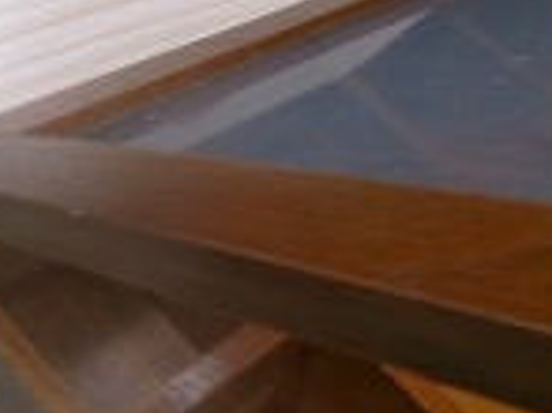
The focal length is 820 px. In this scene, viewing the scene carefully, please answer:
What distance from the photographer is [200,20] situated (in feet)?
1.073

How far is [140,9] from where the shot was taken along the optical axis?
0.319 metres

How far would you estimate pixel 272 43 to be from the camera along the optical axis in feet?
0.810

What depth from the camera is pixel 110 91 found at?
20.8 cm

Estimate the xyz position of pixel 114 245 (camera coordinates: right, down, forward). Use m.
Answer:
(-0.022, 0.005, 0.107)

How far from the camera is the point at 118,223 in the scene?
4.13 inches

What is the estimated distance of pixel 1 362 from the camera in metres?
0.139

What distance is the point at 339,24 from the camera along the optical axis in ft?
0.871

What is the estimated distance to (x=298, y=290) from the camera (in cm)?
8.5

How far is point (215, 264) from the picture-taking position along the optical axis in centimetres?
9.3
